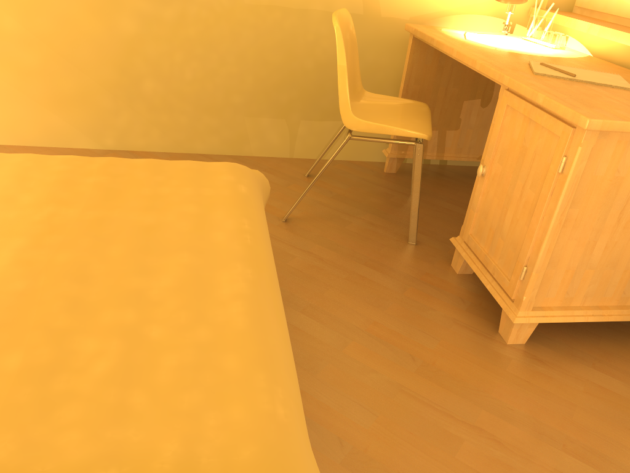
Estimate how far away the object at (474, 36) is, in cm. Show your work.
Endpoints: (442, 32), (507, 37)
Real size ≈ 28.7 cm
Size in the image = √((507 − 442)² + (37 − 32)²) = 65 px
Focal length ≈ 550 px
Depth = focal length × real size / size in the image = 550 × 28.7 / 65 = 242.8 cm
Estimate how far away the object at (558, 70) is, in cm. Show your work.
Endpoints: (540, 63), (576, 76)
Real size ≈ 12.6 cm
Size in the image = √((576 − 540)² + (76 − 63)²) = 38 px
Depth = focal length × real size / size in the image = 550 × 12.6 / 38 = 182.4 cm
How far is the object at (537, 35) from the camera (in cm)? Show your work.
Endpoints: (526, 37), (564, 49)
Real size ≈ 17.3 cm
Size in the image = √((564 − 526)² + (49 − 37)²) = 40 px
Depth = focal length × real size / size in the image = 550 × 17.3 / 40 = 237.9 cm
